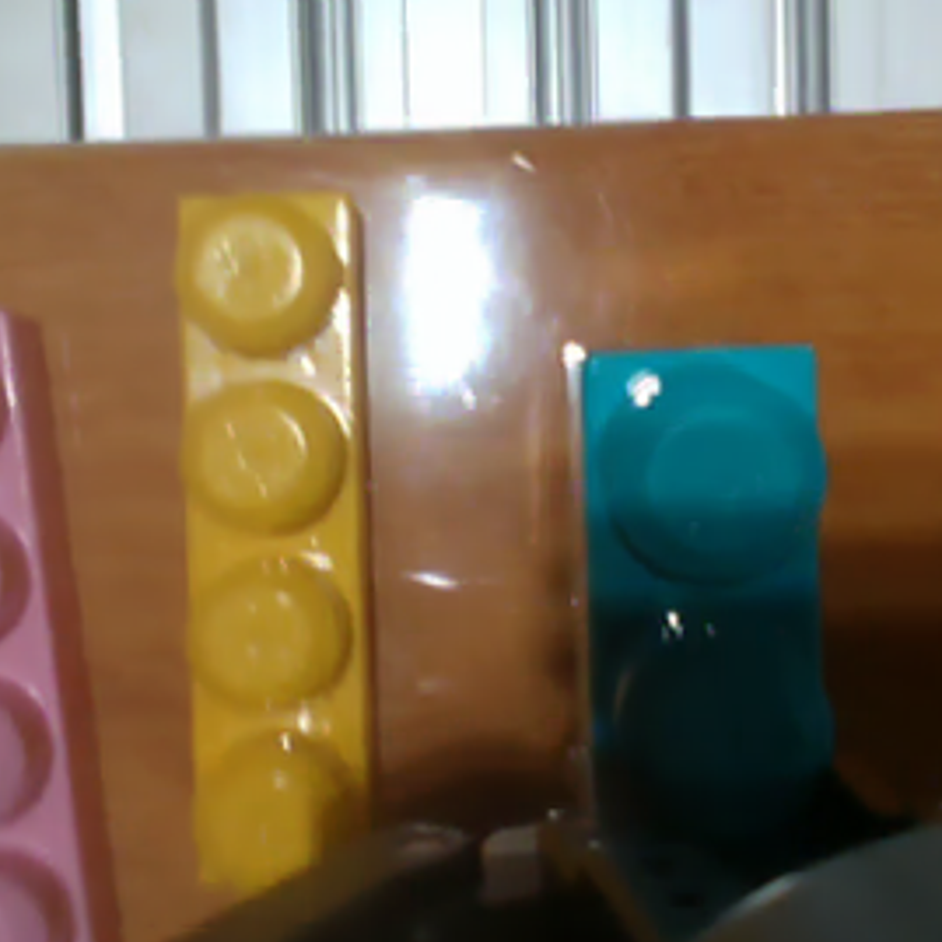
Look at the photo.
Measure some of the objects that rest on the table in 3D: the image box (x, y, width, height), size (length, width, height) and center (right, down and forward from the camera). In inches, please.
- yellow toy brick: [175, 193, 196, 700]; [4.5, 1.2, 1.5]; [-1.3, 0.4, 11.0] in

